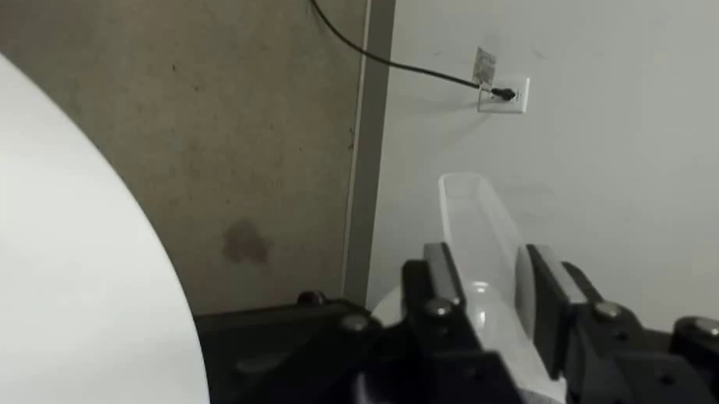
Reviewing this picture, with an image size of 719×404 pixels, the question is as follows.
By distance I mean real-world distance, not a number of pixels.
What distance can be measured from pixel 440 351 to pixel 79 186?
1.251 feet

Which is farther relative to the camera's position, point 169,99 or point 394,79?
point 394,79

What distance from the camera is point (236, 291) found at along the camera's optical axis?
55.09 inches

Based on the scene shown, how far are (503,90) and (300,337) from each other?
0.664 m

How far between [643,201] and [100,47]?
3.419 feet

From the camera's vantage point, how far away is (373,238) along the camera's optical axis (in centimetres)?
148.7

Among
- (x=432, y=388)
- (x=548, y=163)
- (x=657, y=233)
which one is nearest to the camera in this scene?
(x=432, y=388)

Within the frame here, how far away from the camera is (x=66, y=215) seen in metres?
0.418

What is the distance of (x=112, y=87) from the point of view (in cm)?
115.9

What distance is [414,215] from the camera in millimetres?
1369

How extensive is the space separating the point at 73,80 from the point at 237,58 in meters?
0.348

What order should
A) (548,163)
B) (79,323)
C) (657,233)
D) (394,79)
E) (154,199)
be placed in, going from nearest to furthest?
1. (79,323)
2. (657,233)
3. (548,163)
4. (154,199)
5. (394,79)

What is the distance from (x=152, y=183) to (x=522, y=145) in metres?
0.778

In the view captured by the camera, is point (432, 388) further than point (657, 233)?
No

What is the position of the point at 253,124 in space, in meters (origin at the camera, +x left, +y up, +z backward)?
(0.250, 0.182, -1.365)

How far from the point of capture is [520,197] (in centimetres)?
113.2

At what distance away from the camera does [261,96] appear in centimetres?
137.0

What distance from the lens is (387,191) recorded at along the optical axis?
1452 millimetres

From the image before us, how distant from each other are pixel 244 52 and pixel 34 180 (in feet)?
3.219

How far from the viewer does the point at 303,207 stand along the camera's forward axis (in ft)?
4.883

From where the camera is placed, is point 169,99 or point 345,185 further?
point 345,185

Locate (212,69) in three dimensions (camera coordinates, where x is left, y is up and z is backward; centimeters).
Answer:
(32.4, 29.3, -128.3)

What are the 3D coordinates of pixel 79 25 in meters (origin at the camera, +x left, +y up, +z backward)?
(0.526, 0.333, -1.107)
